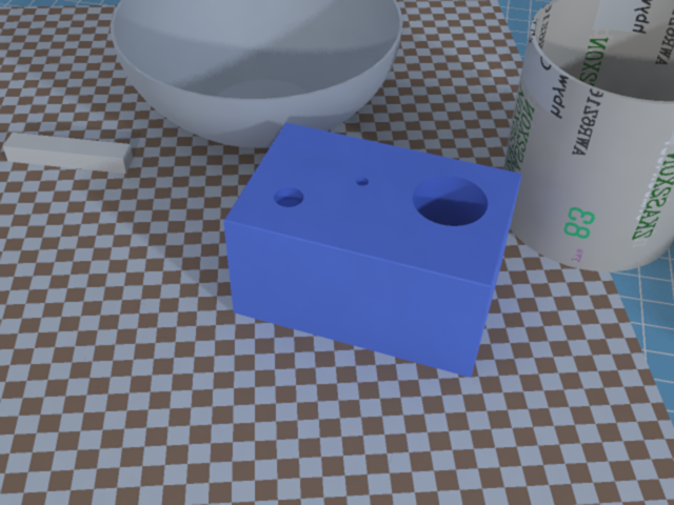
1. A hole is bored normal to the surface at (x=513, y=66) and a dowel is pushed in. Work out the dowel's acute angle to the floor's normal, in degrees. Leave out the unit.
0
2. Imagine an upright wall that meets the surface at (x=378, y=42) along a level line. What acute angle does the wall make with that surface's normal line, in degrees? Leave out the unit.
61
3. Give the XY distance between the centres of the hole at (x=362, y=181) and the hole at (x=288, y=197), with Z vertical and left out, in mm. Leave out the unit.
34
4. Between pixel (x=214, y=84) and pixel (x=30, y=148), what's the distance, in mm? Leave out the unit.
116
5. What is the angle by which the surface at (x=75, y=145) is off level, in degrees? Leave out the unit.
0
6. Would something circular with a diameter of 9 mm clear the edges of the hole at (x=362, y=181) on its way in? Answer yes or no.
no
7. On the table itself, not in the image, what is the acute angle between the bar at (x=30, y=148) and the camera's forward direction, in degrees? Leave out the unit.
83
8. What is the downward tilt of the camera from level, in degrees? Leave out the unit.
45
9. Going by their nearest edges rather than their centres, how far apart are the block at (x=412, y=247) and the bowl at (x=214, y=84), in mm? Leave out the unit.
10
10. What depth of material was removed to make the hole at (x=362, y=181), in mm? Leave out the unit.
3
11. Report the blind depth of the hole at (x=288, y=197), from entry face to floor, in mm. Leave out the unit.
7
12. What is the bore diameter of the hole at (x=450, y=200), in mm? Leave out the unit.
32
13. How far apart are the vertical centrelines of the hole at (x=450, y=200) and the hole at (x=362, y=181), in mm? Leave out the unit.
39
